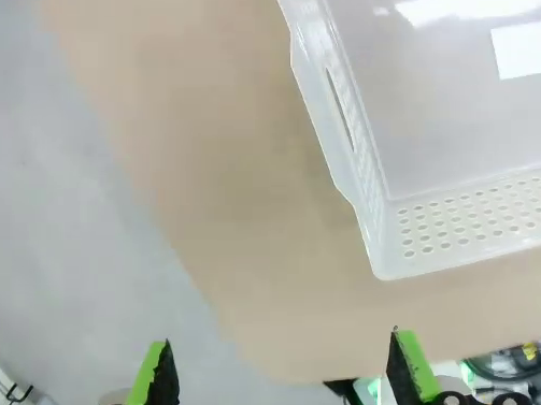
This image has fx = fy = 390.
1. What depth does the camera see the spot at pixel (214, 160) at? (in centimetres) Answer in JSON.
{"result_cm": 30.0}
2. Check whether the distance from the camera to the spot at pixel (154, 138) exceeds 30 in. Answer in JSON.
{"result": false}
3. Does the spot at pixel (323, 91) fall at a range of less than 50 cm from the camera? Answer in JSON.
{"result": true}
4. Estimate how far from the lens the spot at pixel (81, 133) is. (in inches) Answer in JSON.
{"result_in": 52.1}
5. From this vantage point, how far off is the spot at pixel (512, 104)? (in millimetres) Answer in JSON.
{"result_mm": 230}
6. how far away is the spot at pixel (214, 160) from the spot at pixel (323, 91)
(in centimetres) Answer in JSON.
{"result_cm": 13.0}
